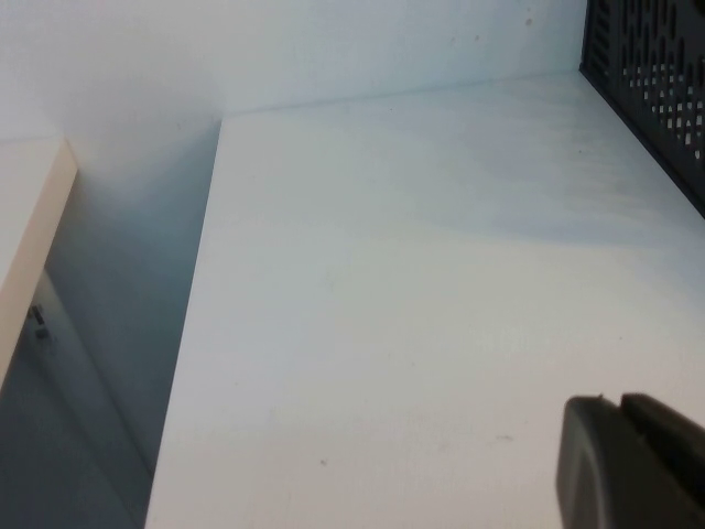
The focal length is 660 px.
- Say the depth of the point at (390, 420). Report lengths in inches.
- It's roughly 12.7 inches from the lens.
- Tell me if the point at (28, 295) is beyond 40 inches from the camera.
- no
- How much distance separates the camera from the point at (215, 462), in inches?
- Its depth is about 12.4 inches.
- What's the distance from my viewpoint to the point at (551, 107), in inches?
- Around 21.7 inches.
